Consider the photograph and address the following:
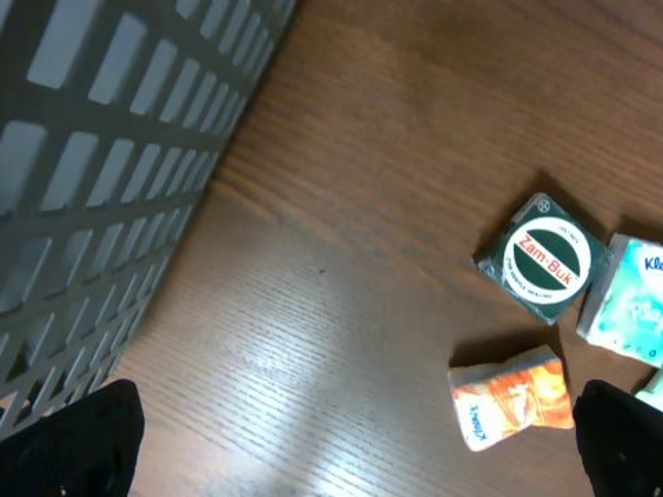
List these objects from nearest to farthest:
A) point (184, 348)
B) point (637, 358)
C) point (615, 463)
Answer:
1. point (615, 463)
2. point (637, 358)
3. point (184, 348)

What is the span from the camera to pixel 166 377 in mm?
348

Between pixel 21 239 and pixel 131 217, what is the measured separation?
0.254 ft

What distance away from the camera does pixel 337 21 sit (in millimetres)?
306

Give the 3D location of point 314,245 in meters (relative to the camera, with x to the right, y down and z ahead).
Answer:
(-0.012, -0.002, 0.324)

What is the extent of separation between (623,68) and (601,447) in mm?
300

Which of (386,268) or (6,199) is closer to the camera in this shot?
(6,199)

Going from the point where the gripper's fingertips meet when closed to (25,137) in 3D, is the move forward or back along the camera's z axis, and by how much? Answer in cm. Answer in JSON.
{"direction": "forward", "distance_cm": 1.9}

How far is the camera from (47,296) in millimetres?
168

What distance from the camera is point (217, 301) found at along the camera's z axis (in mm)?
337

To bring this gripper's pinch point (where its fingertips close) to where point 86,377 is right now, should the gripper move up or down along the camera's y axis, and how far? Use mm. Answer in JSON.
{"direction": "down", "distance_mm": 39}

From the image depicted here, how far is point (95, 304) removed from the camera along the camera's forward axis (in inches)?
8.70

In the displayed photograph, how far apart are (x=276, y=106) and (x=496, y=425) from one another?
0.861 ft

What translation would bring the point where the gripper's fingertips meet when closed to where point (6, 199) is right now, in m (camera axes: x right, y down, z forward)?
(-0.088, -0.047, 0.024)

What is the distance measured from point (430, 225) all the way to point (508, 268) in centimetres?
6.1

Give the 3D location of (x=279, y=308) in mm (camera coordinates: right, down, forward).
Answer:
(-38, 44, 332)

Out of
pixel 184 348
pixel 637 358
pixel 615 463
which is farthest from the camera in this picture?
pixel 184 348

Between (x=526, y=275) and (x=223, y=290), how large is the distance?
0.213 metres

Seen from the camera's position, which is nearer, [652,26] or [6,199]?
[6,199]

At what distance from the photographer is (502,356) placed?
1.044 ft

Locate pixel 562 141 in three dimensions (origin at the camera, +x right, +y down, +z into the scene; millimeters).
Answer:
(158, -73, 298)

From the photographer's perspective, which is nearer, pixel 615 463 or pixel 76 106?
pixel 615 463

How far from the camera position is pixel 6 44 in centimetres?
9.5

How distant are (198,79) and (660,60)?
0.295 m

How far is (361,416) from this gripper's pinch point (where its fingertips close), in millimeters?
257

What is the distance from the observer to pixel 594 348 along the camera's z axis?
12.19 inches

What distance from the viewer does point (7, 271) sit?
0.445 feet
